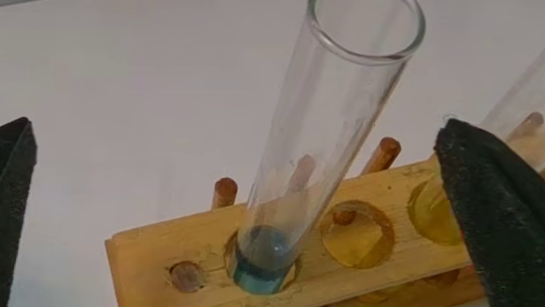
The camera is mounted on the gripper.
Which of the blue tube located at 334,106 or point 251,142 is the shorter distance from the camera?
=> The closer one is the blue tube located at 334,106.
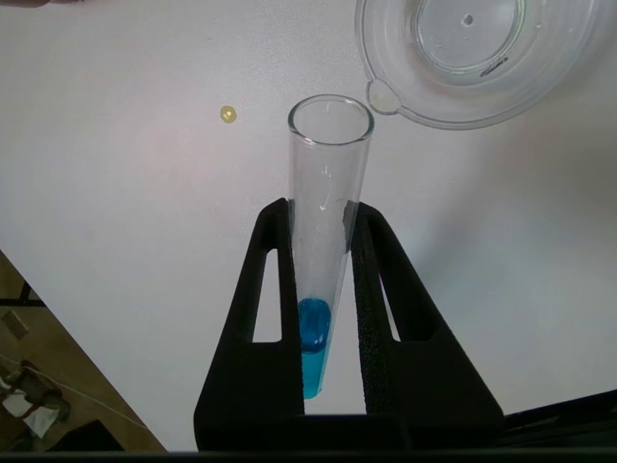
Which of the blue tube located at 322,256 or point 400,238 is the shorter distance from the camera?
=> The closer one is the blue tube located at 322,256.
